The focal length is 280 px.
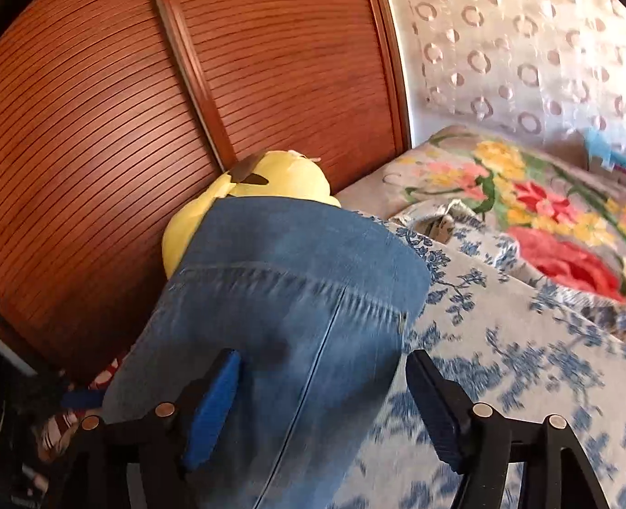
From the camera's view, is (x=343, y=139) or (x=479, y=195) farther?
(x=343, y=139)

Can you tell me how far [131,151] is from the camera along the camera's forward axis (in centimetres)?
43.8

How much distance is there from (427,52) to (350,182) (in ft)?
4.359

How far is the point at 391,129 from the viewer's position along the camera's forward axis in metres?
0.907

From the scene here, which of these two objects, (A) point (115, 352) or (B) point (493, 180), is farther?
(B) point (493, 180)

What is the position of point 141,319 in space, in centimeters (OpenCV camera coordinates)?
(-39.6, 13.9, 55.1)

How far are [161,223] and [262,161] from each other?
250mm

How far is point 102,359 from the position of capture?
489mm

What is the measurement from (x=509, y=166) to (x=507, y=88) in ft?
3.112

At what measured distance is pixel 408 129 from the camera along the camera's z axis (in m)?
0.971

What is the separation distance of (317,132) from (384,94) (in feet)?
1.100

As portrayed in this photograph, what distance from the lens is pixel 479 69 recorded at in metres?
1.183

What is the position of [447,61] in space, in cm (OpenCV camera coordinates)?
(80.2, -122.2, 129.8)

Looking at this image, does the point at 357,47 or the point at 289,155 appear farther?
the point at 357,47

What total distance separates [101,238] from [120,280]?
0.335ft

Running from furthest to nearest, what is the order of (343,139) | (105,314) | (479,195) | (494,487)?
(343,139) > (479,195) > (105,314) > (494,487)

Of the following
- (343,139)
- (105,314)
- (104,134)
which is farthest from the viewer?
(343,139)

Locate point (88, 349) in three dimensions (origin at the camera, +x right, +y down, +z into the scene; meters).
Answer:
(-0.509, 0.195, 0.458)

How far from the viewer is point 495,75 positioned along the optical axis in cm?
113.6

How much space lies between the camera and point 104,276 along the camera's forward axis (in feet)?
1.527

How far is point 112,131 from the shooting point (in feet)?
1.298

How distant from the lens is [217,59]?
1.483 ft

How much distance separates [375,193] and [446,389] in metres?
0.640
